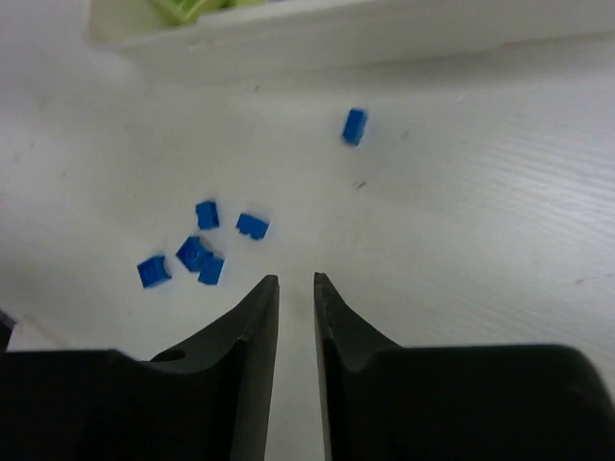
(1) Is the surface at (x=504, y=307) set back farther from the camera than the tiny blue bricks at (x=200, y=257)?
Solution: No
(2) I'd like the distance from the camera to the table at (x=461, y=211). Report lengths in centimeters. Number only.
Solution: 18.3
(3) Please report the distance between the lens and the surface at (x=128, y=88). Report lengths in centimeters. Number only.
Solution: 25.9
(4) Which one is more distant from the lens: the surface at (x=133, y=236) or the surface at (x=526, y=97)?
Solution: surface at (x=133, y=236)
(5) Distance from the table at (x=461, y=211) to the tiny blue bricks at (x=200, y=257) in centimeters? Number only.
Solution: 14.6
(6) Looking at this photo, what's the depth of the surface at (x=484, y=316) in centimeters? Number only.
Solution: 17.6
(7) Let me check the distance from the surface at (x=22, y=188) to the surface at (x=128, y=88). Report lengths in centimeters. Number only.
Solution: 12.1
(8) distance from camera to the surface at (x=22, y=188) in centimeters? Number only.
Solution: 29.0
